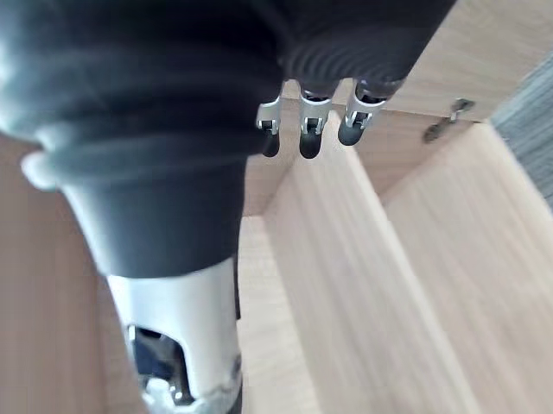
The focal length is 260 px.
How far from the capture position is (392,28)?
6.6 cm

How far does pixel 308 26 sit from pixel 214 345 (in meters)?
0.086

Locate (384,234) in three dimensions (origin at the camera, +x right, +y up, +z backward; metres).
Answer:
(0.142, -0.020, -0.318)

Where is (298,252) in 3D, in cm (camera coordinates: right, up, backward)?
(5.7, -6.6, -49.8)

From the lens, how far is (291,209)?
0.497 m

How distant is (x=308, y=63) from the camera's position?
73 millimetres

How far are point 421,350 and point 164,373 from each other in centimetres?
31.8

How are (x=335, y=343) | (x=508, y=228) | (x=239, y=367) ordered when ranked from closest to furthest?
1. (x=239, y=367)
2. (x=335, y=343)
3. (x=508, y=228)

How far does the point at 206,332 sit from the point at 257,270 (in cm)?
52.5

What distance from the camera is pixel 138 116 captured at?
4.9 centimetres

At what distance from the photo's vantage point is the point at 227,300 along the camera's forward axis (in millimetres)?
74

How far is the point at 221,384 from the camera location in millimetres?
77

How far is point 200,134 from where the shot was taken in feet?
0.172

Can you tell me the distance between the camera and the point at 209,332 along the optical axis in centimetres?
7.2

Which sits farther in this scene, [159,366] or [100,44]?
[159,366]

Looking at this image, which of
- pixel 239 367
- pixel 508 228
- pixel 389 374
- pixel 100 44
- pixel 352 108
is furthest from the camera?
pixel 508 228

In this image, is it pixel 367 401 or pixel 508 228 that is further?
pixel 508 228

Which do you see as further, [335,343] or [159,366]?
[335,343]

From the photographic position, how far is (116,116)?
1.90 inches

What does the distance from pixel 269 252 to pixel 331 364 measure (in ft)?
0.846

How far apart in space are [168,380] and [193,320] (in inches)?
0.87

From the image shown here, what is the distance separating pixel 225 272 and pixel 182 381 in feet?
0.114

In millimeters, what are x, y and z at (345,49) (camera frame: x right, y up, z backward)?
(21, 46, -70)
